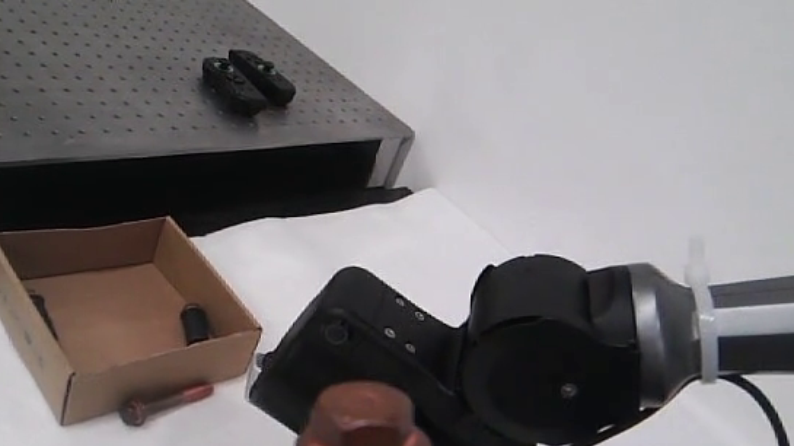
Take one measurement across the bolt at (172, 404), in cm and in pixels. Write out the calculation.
True size: about 6.7 cm
Edge pixels: (120, 416), (207, 397)
Size in the image = sqrt((207 - 120)^2 + (416 - 397)^2) = 89 px
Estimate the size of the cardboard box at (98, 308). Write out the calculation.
True size: about 15.7 cm
Edge pixels: (10, 334), (217, 275)
Size in the image = sqrt((217 - 10)^2 + (334 - 275)^2) = 215 px
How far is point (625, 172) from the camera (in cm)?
76.9
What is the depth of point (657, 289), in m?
0.288
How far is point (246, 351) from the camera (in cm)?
55.4
